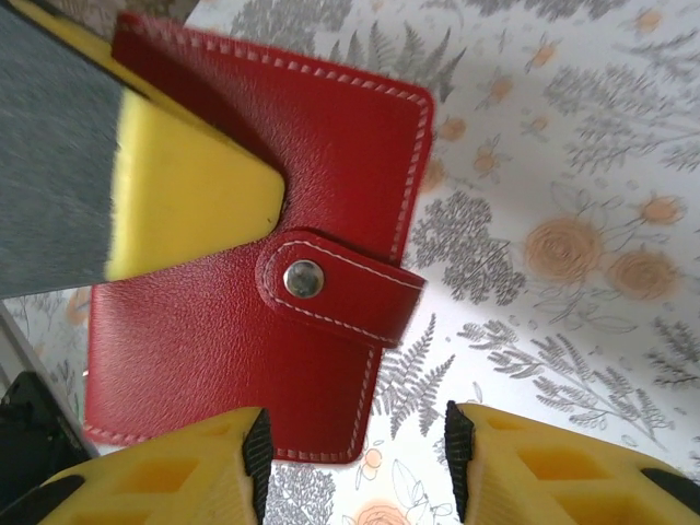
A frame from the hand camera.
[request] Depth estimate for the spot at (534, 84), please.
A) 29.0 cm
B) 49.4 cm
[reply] A)
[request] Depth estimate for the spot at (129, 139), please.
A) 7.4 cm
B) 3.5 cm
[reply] A)
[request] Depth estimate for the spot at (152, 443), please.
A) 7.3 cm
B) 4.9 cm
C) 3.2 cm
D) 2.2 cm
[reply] A)
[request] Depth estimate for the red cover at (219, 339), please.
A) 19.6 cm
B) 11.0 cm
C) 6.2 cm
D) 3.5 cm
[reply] B)
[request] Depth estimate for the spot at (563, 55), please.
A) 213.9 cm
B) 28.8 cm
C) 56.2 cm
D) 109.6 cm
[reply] B)
